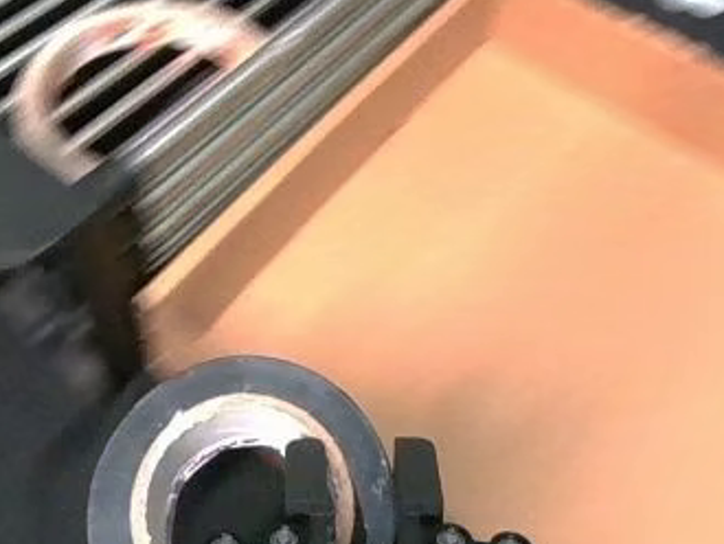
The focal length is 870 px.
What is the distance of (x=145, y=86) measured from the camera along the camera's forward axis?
31.0 cm

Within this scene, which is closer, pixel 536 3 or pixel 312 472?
pixel 312 472

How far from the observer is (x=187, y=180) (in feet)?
0.76

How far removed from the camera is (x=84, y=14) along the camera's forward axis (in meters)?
0.33

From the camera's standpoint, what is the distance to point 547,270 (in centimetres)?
29.6

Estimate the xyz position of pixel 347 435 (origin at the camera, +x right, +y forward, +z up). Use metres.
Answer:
(-0.003, 0.188, -0.035)

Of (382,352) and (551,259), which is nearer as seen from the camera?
(382,352)

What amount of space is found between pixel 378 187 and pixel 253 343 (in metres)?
0.08

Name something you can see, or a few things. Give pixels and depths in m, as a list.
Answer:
- roll [220,507]: 0.242 m

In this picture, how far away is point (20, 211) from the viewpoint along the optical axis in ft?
0.61

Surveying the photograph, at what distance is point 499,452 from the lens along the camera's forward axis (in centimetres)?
25.9

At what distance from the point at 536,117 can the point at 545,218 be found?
0.162ft

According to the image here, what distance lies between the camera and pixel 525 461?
258 mm

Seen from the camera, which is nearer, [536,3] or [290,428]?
[290,428]

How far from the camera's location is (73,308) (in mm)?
218

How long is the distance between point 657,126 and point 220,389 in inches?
8.71

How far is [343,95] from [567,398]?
121mm

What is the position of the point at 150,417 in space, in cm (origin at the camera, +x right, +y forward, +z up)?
(-4.6, 18.8, -3.1)
